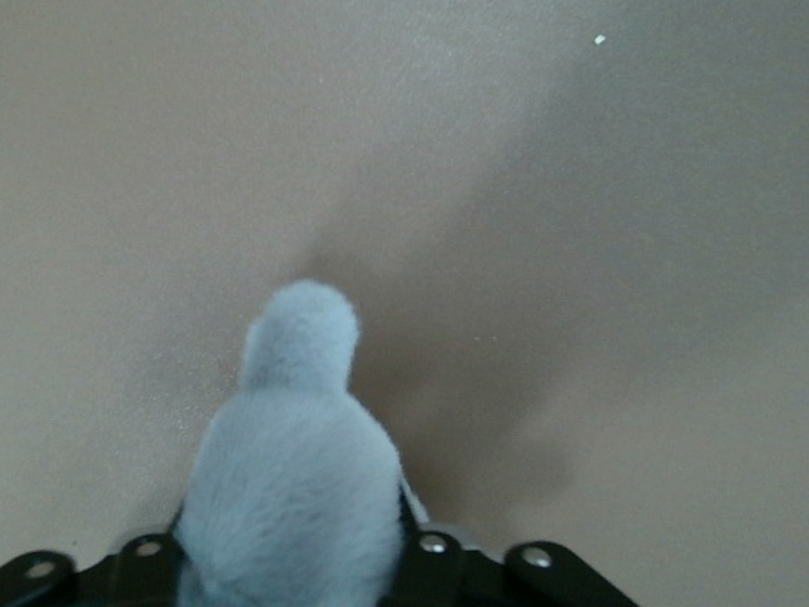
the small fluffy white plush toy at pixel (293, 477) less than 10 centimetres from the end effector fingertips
yes
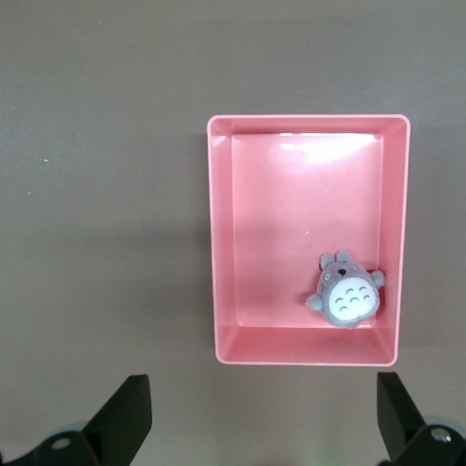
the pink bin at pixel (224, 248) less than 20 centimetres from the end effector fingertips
no
